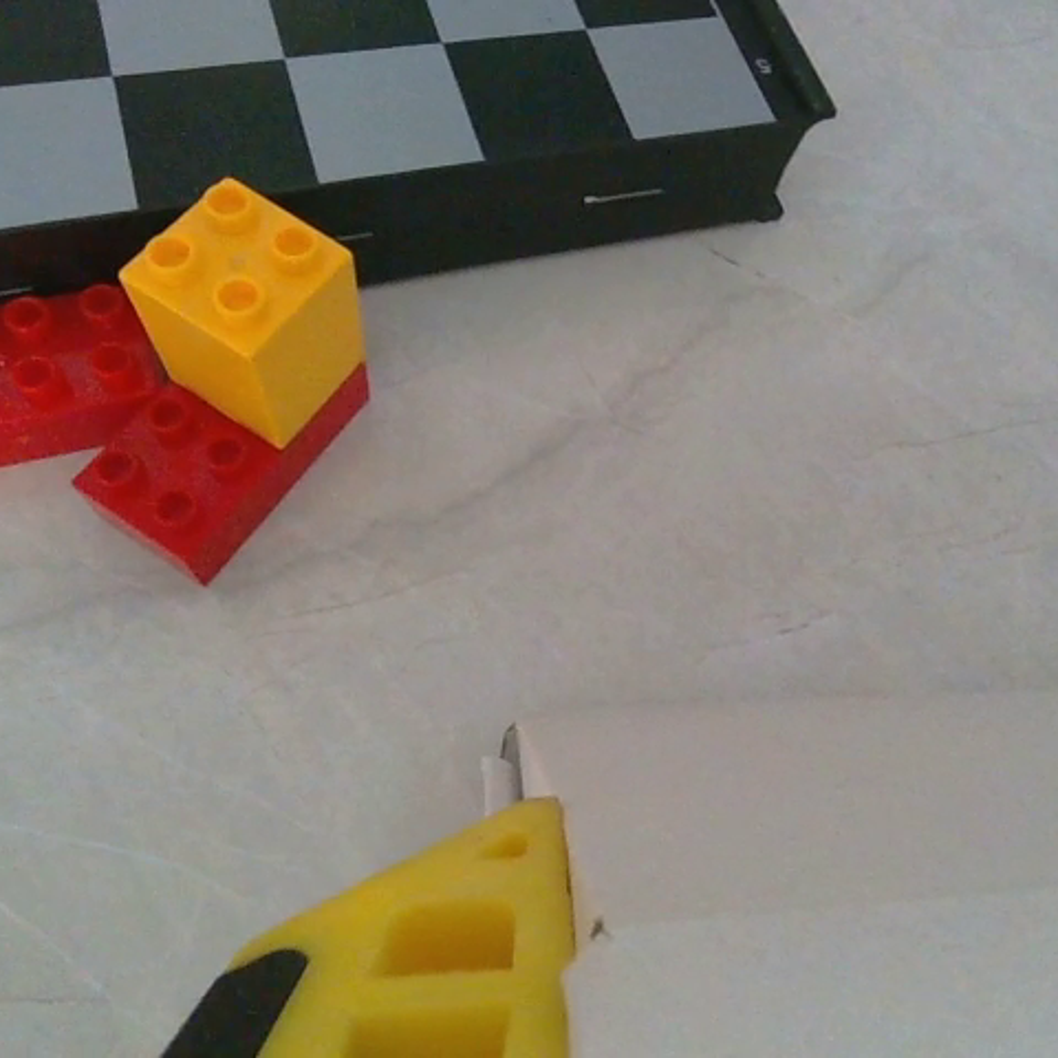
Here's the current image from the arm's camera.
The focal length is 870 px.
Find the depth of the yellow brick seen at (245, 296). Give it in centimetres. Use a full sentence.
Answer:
The yellow brick seen at (245, 296) sits 16.5 cm from the camera.
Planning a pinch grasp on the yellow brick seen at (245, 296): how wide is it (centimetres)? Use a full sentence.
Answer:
The span of the yellow brick seen at (245, 296) from edge to edge is 4.8 cm.
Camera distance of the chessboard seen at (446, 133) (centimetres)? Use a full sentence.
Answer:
Relative to the camera, the chessboard seen at (446, 133) sits at a depth of 21.0 cm.
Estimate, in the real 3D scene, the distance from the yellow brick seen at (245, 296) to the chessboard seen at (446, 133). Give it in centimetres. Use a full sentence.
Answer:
distance from the yellow brick seen at (245, 296) to the chessboard seen at (446, 133) is roughly 7.6 cm
